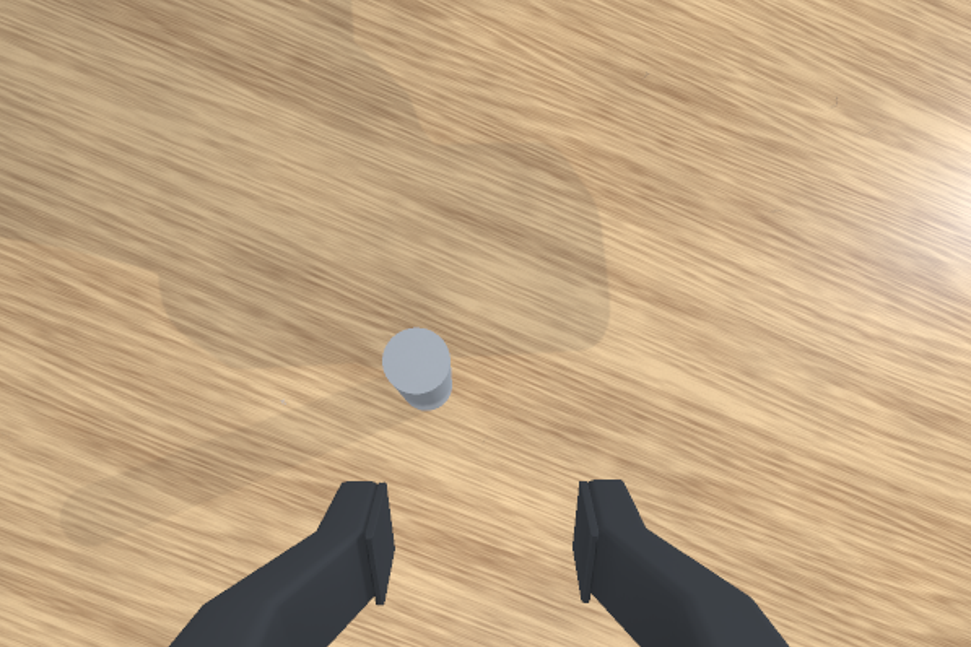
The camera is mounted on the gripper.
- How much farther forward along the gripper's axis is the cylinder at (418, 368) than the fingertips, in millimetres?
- About 36 millimetres.
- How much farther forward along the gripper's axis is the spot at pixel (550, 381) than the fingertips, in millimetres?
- About 85 millimetres.
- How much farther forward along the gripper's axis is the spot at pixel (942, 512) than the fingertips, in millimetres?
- About 58 millimetres.
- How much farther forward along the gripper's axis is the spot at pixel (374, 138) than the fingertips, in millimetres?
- About 145 millimetres.
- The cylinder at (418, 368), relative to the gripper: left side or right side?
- Left.
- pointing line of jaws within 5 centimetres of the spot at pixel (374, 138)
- No.
